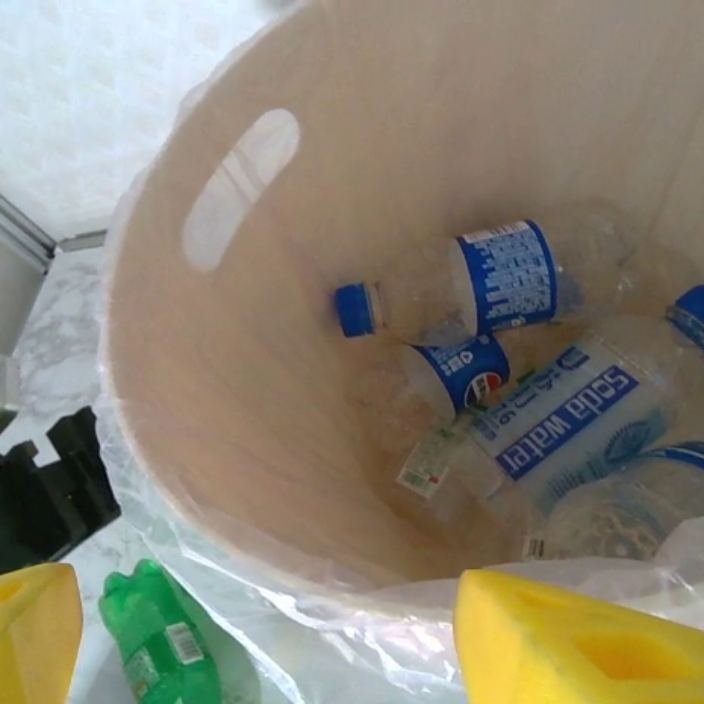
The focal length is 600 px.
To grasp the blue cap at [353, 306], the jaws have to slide right.
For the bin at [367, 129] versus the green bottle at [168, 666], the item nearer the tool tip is the bin.
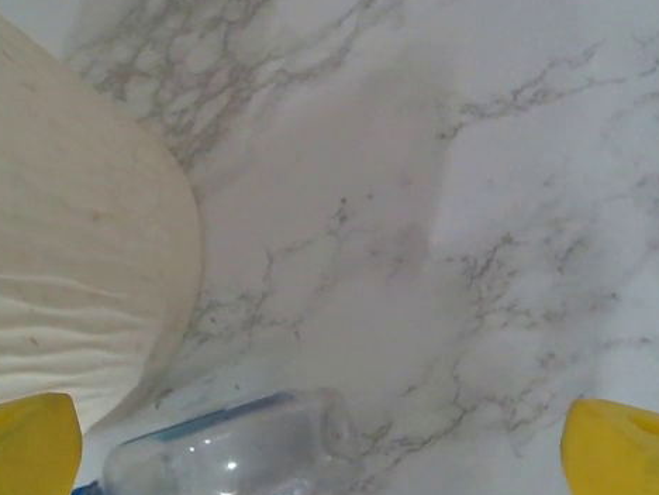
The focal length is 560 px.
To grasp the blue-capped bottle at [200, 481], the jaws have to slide left.
